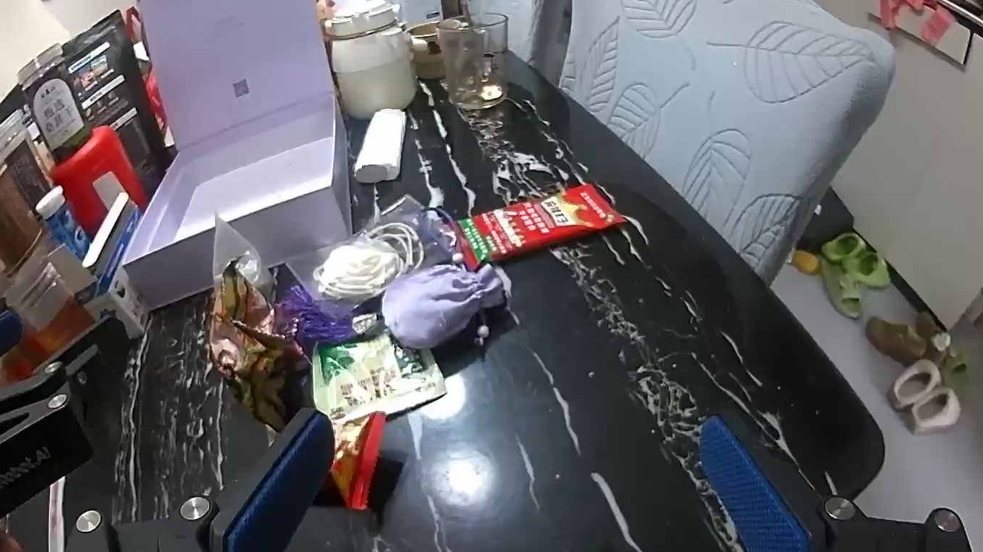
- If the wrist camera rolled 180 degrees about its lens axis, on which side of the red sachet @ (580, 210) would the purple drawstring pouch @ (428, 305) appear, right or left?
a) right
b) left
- a)
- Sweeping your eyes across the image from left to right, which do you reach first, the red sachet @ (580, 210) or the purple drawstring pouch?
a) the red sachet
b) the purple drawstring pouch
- b)
